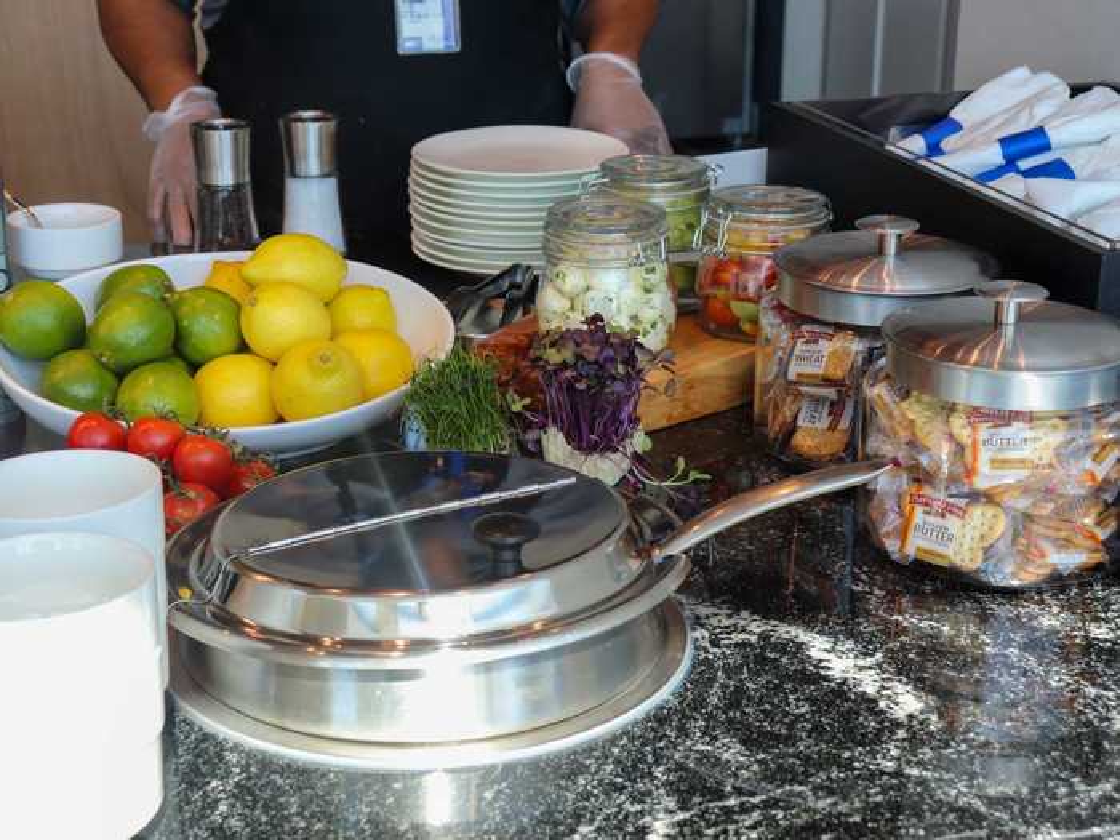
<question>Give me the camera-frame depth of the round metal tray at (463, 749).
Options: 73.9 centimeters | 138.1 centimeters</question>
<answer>138.1 centimeters</answer>
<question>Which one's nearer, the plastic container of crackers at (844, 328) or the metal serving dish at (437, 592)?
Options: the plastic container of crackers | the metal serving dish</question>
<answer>the metal serving dish</answer>
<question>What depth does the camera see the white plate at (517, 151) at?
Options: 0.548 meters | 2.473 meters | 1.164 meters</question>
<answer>2.473 meters</answer>
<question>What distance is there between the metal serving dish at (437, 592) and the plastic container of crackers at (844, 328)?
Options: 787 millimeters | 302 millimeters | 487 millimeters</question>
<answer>487 millimeters</answer>
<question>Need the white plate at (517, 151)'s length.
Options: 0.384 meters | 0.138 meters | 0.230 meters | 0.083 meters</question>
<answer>0.230 meters</answer>
